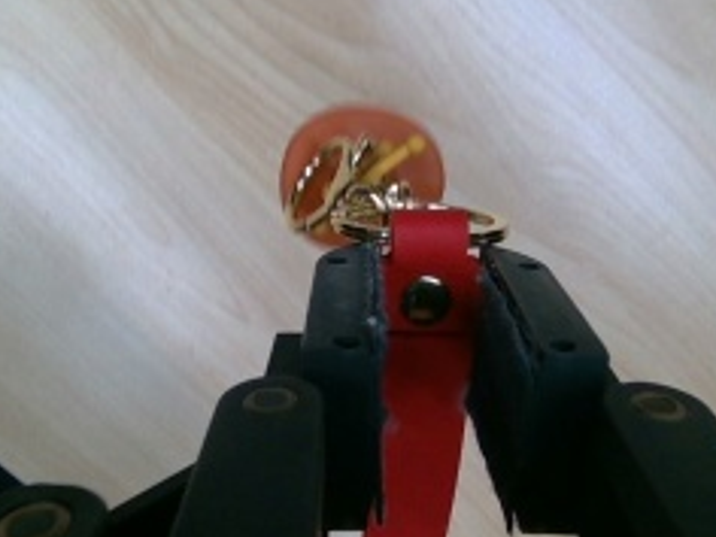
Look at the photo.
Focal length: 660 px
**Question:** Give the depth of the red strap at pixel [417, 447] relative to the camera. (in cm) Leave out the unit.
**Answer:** 10.6

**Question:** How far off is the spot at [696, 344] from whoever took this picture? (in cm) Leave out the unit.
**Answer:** 33.5

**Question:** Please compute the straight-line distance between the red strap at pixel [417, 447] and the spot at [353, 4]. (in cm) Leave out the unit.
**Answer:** 23.6

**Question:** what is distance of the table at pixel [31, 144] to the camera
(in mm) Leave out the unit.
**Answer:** 293

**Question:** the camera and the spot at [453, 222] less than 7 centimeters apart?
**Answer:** nope

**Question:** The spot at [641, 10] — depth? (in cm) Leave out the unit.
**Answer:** 30.1

